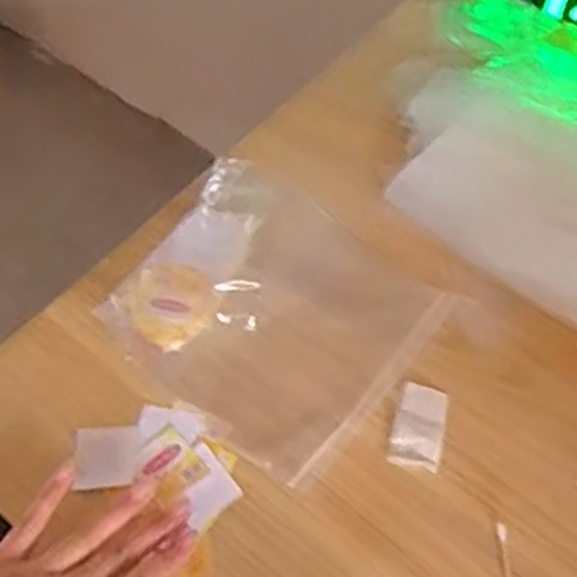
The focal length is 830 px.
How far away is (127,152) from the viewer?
1330 millimetres

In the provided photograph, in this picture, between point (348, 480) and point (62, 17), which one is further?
point (62, 17)

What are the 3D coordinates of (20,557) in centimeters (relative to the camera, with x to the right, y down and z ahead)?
(-14.9, 15.0, 46.4)

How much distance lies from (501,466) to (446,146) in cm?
25.3

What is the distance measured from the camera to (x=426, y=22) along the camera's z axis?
790 millimetres

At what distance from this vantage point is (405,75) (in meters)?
0.73

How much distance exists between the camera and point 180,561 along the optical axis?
0.48m

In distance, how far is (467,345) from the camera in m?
0.60

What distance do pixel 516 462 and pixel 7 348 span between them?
0.35 m

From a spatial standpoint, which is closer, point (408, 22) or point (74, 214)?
point (408, 22)

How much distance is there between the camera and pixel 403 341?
1.948 feet

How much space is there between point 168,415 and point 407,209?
0.25 metres

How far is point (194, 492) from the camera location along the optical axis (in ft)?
1.70

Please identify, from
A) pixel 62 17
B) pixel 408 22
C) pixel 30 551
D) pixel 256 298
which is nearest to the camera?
pixel 30 551

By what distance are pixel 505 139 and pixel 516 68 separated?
0.13 metres

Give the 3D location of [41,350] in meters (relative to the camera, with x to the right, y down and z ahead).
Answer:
(-0.176, 0.044, 0.590)

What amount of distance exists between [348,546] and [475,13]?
53.5 cm

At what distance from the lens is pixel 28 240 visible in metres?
1.32

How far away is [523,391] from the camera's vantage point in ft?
1.90

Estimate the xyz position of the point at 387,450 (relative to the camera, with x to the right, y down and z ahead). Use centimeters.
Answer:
(6.4, 10.5, 54.8)

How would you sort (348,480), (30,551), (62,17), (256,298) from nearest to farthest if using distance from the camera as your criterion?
(30,551), (348,480), (256,298), (62,17)

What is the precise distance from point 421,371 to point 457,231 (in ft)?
0.40

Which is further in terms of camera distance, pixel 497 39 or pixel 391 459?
pixel 497 39
